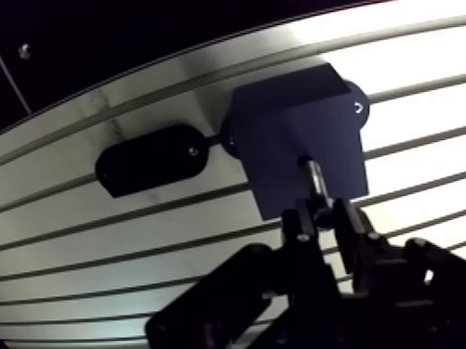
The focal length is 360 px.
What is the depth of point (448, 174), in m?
0.306
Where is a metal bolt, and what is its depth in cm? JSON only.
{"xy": [313, 181], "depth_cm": 19.1}
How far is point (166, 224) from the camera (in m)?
0.332
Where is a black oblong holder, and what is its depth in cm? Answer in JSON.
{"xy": [151, 160], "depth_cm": 28.2}
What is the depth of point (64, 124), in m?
0.273
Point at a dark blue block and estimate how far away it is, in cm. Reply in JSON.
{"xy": [299, 130], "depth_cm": 20.7}
